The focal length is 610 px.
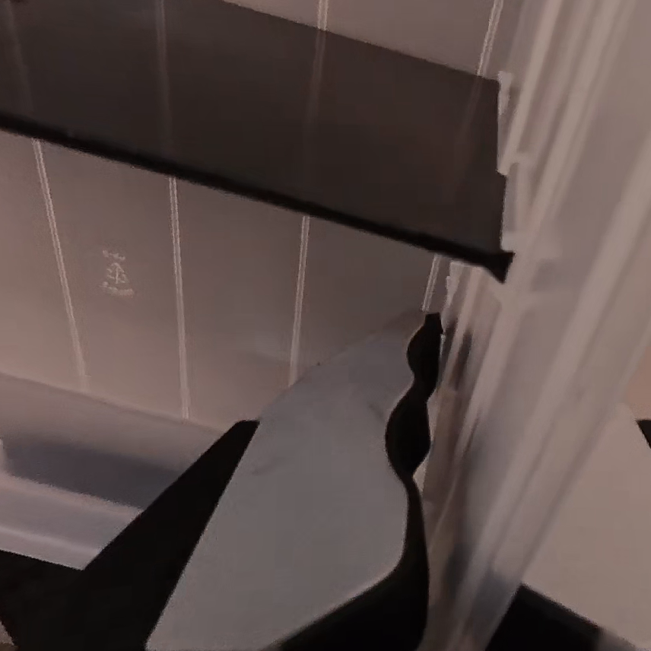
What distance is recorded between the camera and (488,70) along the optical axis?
0.129 metres

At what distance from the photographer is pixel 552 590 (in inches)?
2.53

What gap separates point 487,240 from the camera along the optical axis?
0.076 m

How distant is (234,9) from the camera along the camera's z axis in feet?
0.458

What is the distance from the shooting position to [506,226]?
7.8cm

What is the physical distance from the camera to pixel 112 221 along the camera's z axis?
185 millimetres

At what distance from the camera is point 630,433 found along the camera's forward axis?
84 millimetres
